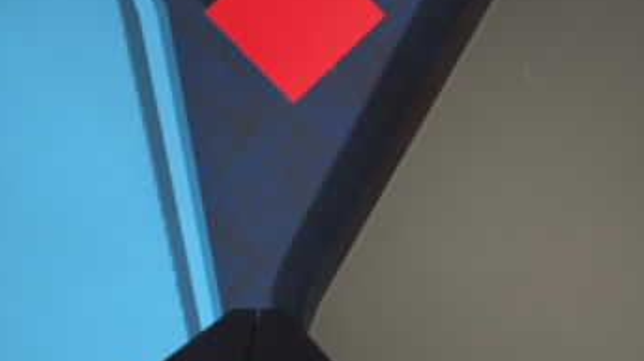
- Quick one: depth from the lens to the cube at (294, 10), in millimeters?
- Approximately 190 mm.
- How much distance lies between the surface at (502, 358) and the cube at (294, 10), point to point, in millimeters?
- ~207 mm
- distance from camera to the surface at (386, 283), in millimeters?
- 274 mm from the camera.
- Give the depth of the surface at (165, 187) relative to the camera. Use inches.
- About 9.8 in.
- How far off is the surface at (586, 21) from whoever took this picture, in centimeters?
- Its depth is about 23.9 cm.
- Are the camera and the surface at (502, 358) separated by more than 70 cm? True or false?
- false
